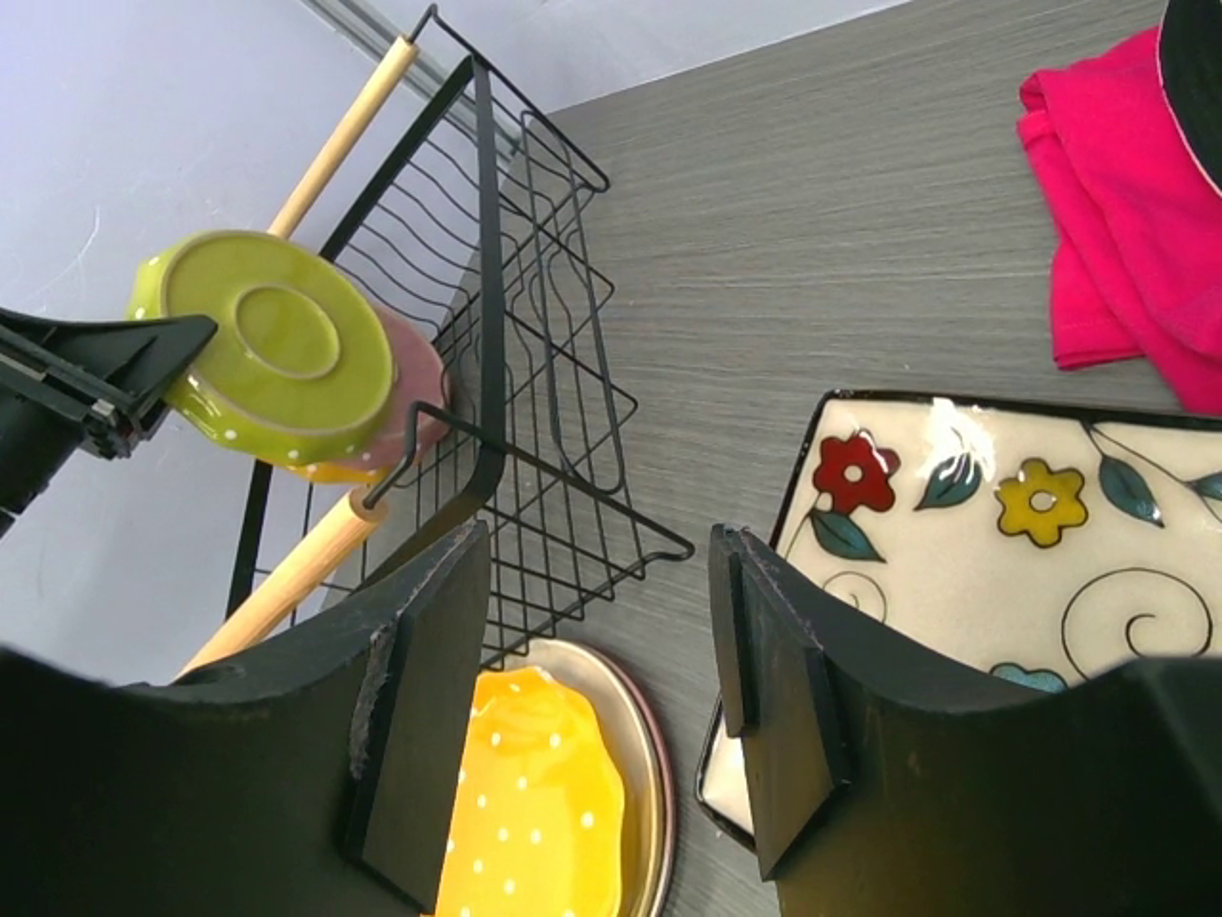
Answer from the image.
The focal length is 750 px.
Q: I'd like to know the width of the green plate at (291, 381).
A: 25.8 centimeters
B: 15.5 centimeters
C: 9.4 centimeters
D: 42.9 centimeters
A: B
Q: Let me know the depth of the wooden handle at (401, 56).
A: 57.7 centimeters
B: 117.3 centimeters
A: A
